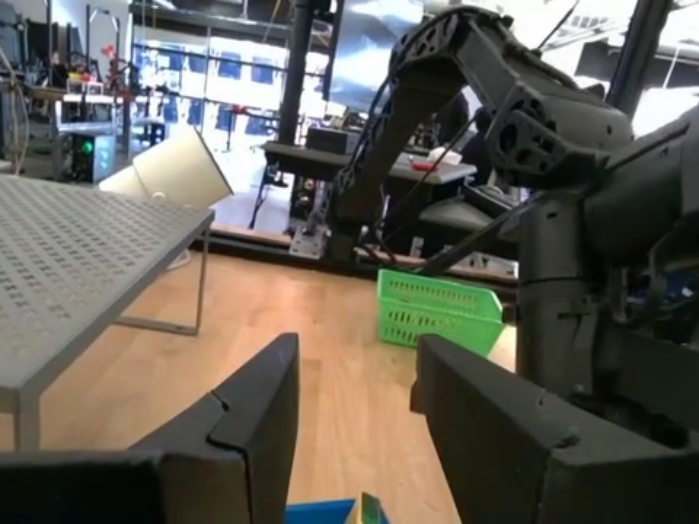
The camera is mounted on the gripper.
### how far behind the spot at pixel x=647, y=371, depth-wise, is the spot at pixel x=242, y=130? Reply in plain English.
3843 millimeters farther.

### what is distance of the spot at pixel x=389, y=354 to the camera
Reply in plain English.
Estimated at 534 millimeters.

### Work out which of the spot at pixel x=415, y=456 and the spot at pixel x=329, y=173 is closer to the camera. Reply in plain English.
That would be the spot at pixel x=415, y=456.

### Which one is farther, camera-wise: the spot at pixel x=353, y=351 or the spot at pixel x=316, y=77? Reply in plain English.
That would be the spot at pixel x=316, y=77.

